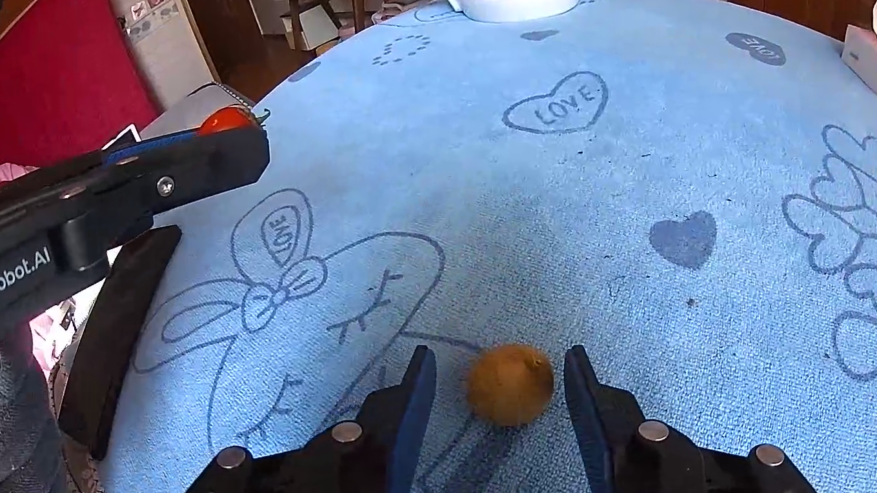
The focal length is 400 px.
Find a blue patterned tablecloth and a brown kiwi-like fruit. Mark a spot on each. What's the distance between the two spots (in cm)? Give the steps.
Blue patterned tablecloth: at (630, 171), depth: about 19.6 cm
Brown kiwi-like fruit: at (511, 384), depth: about 11.6 cm
Offset across the image: about 10.6 cm
Depth offset = 19.6 - 11.6 = 8.0 cm
Straight-line distance = sqrt(offset across the image^2 + depth offset^2) = sqrt(10.6^2 + 8.0^2) = 13.3 cm
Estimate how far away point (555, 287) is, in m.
0.159
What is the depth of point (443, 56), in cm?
31.2
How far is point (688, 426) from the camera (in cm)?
11.5
